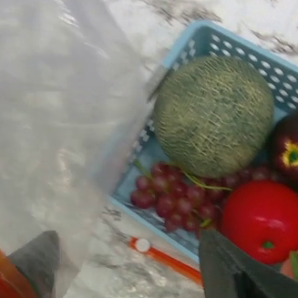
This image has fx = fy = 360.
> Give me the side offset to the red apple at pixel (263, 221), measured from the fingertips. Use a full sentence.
In the left-right direction, the red apple at pixel (263, 221) is displaced from the claw by 11.4 cm right.
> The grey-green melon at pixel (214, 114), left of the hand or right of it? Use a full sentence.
In the photo, the grey-green melon at pixel (214, 114) is found to the right of the gripper.
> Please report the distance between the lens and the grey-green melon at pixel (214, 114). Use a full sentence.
The grey-green melon at pixel (214, 114) is at a depth of 31.0 cm.
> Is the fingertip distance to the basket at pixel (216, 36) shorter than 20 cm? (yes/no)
no
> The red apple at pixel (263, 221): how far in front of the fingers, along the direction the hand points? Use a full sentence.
Along where the gripper points, the separation between its tips and the red apple at pixel (263, 221) is 10.1 cm.
